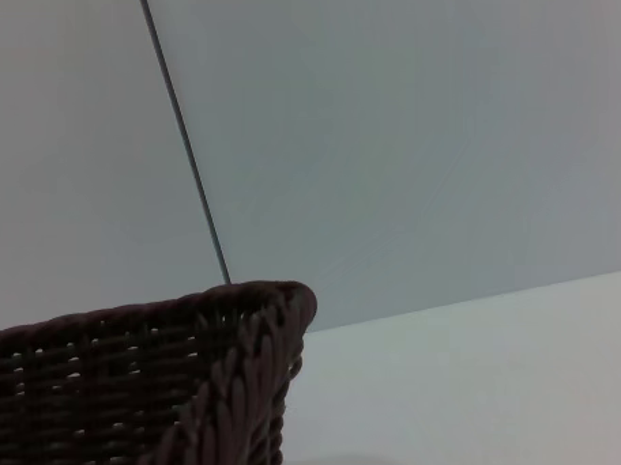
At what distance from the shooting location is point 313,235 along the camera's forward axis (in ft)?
1.699

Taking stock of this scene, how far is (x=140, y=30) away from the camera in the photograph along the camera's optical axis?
47.6 centimetres

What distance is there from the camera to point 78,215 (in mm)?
526

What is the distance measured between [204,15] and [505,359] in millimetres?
258

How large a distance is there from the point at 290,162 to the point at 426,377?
0.493 feet

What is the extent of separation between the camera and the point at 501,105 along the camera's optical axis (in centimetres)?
46.9

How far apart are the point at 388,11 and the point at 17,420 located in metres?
0.282

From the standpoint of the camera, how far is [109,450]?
347 mm

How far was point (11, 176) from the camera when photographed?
520 mm

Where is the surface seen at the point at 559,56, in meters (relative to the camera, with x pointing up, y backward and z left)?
(0.098, -0.454, -0.138)

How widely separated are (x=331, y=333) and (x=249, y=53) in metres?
0.188

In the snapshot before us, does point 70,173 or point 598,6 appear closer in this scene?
point 598,6

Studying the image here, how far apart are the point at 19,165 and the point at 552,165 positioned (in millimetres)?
323

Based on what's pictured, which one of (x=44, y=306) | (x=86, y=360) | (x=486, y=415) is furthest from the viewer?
(x=44, y=306)

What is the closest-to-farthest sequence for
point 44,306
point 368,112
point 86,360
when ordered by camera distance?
point 86,360 < point 368,112 < point 44,306

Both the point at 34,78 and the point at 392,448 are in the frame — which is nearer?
the point at 392,448

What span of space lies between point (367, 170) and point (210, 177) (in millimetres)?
97

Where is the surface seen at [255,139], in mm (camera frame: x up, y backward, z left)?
(57, -498, 33)

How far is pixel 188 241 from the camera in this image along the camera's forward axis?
1.724 feet

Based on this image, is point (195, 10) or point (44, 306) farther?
point (44, 306)

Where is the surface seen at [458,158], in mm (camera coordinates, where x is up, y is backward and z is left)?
(44, -485, -88)

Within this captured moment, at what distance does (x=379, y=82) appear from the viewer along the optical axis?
47.3 cm

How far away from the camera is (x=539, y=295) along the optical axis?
50.2 cm
